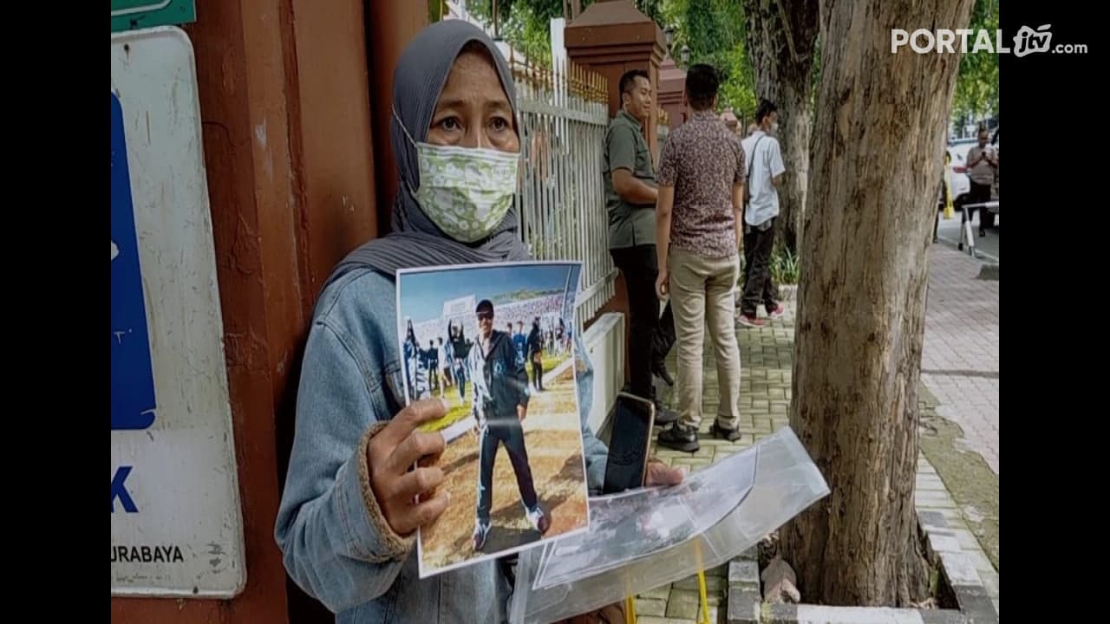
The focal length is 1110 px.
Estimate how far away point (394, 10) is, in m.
1.409
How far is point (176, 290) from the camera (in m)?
1.174
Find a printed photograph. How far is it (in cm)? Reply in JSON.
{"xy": [498, 404], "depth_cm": 111.0}
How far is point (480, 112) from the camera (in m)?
1.222
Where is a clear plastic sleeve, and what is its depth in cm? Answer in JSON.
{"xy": [667, 532], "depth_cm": 122.0}
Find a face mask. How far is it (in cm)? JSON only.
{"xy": [464, 186], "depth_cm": 121.6}
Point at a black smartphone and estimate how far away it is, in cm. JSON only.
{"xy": [629, 443], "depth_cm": 131.3}
